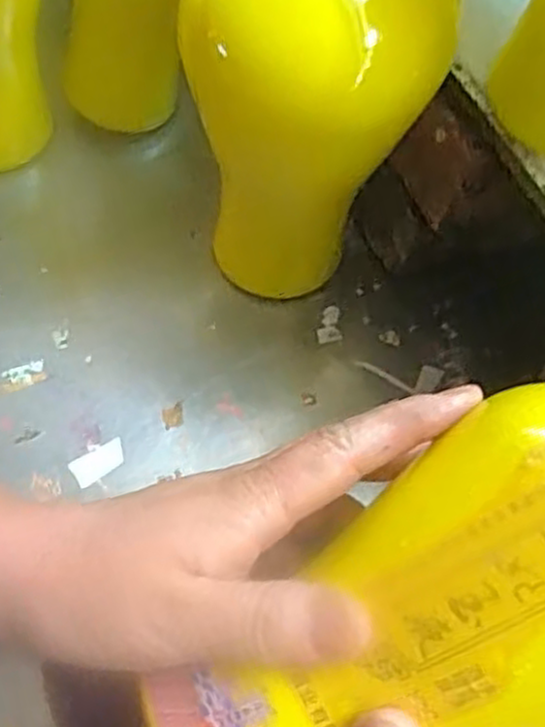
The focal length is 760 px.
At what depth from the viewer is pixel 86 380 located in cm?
39.5

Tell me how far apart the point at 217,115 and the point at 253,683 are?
0.240m

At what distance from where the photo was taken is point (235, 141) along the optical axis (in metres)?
0.352

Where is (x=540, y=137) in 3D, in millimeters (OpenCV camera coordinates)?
(97, -83, 318)

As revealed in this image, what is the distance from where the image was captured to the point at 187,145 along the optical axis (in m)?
0.481

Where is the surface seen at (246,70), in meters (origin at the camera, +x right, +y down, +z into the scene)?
(-0.014, -0.115, 0.319)

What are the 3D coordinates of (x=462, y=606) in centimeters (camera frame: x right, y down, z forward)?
(4.7, 6.3, 19.8)

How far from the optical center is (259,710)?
21.2 cm

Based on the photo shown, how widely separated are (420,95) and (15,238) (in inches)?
9.46

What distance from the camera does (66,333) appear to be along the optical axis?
40.8cm

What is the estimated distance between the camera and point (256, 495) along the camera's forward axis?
0.229 m

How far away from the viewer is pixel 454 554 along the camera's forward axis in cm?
20.5

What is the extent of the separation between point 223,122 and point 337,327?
0.129 m

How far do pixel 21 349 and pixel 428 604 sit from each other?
274 mm

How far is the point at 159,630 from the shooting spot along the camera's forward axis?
0.690 feet

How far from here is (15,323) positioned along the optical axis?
409 mm
